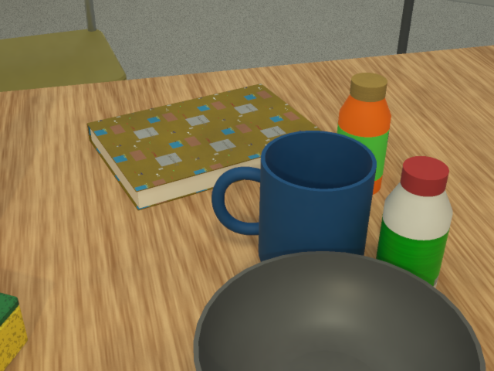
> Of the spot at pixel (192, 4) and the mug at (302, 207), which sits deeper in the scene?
the spot at pixel (192, 4)
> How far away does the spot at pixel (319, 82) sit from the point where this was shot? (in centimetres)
79.4 centimetres
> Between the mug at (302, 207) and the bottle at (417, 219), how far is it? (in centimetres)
7.7 centimetres
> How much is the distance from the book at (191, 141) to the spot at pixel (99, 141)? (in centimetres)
8.7 centimetres
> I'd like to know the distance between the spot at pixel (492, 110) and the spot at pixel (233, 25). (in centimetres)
284.9 centimetres
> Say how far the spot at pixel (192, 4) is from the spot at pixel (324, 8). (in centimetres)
73.8 centimetres
